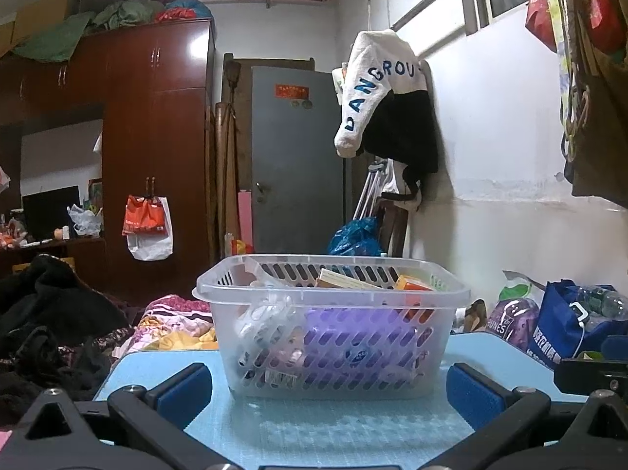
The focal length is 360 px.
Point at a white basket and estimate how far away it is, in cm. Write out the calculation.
Position in the image: (288, 337)
Endpoints: (214, 325), (450, 329)
Apparent size = √((450 - 214)² + (329 - 325)²) = 236 px
Physical size ≈ 24.6 cm
Depth = focal length · physical size / apparent size = 360 · 24.6 / 236 = 37.5 cm
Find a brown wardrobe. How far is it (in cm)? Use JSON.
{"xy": [145, 80], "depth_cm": 203.4}
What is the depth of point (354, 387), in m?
0.380
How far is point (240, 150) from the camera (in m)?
2.727
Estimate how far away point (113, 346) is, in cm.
114.3
